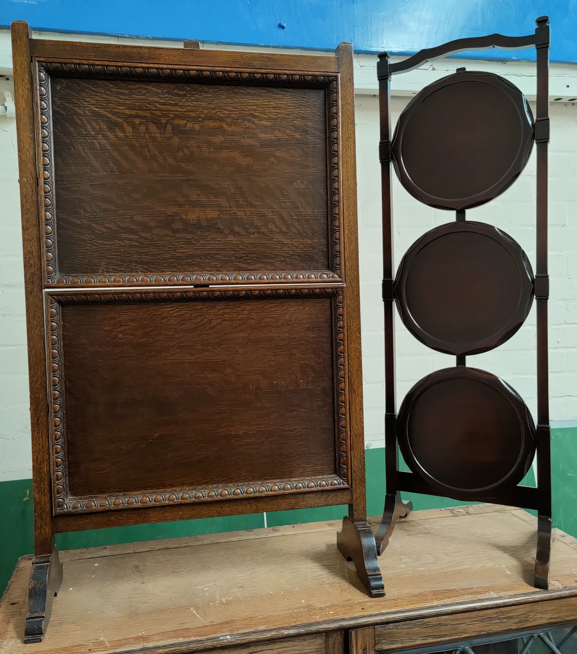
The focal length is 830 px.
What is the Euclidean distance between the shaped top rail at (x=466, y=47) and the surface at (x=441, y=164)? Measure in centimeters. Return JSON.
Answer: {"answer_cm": 19.5}
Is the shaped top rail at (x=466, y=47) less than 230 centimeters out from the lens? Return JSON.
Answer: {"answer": true}
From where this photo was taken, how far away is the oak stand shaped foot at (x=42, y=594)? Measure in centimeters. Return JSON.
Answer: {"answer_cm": 121.9}
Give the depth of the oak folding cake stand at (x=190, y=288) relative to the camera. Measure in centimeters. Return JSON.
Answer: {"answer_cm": 127.8}
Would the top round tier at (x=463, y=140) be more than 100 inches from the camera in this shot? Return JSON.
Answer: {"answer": false}
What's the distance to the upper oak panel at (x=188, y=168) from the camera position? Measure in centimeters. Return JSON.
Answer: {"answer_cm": 127.7}
